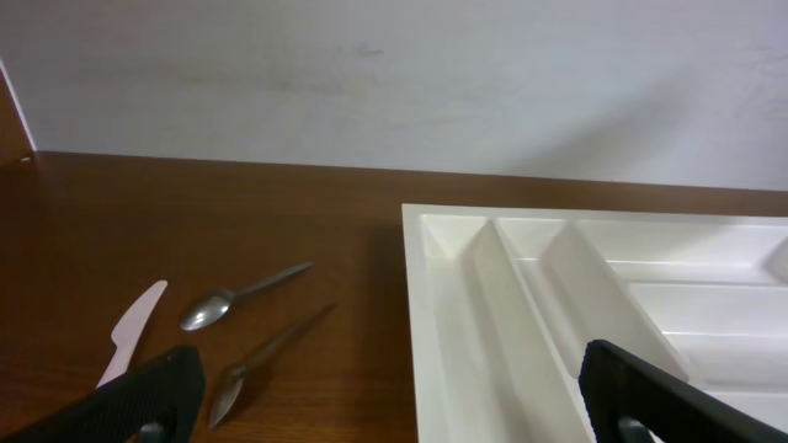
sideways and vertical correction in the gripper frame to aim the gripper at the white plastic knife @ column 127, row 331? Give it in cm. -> It's 21.3 cm left and 14.4 cm down in the gripper's frame.
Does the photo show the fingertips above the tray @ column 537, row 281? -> No.
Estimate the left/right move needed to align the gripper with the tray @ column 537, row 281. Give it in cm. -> Something like 14.5 cm right.
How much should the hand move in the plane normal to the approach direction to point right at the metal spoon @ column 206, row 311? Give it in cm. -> To line the gripper up with the metal spoon @ column 206, row 311 in its own frame, it should move 15.4 cm left and 13.6 cm down.
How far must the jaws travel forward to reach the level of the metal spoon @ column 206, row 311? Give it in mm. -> Approximately 187 mm.
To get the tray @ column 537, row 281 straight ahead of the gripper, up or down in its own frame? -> In the gripper frame, pointing straight at the tray @ column 537, row 281 requires the gripper to move down.
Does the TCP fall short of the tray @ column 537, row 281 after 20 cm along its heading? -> yes
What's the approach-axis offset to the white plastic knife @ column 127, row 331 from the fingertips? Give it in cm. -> 17.3 cm forward.
